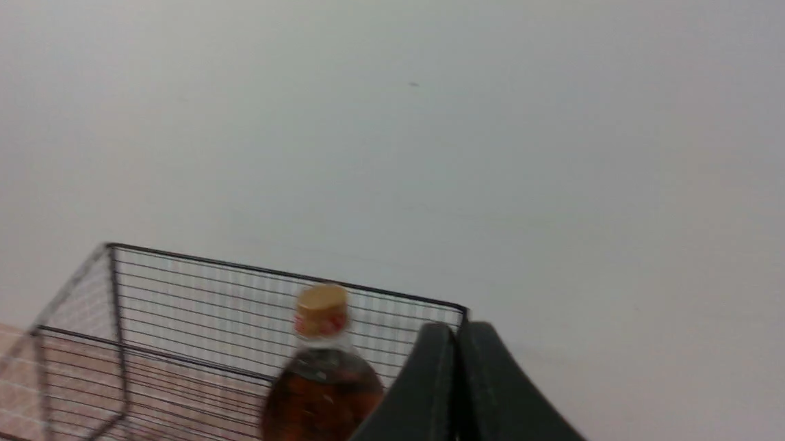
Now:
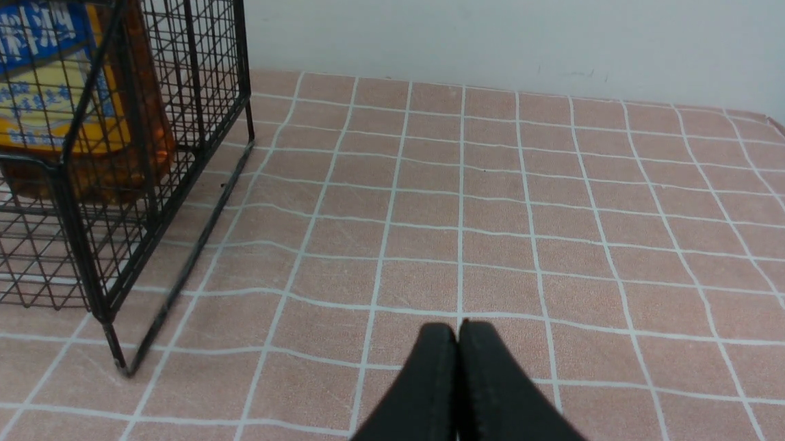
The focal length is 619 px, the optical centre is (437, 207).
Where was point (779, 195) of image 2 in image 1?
out of view
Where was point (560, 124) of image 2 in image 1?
out of view
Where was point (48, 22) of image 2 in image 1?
out of view
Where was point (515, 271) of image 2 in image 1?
out of view
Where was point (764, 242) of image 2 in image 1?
out of view
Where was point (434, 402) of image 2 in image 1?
on the gripper
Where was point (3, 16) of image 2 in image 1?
out of view
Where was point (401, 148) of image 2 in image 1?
out of view
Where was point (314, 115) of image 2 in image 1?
out of view
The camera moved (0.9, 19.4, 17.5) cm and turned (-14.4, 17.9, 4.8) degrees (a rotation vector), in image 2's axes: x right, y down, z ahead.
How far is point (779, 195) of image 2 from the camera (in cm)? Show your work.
Match in image 1: out of view, so can't triangulate
Depth: about 48.6 cm
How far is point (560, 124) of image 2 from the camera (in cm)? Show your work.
Match in image 1: out of view, so can't triangulate
Depth: about 55.2 cm
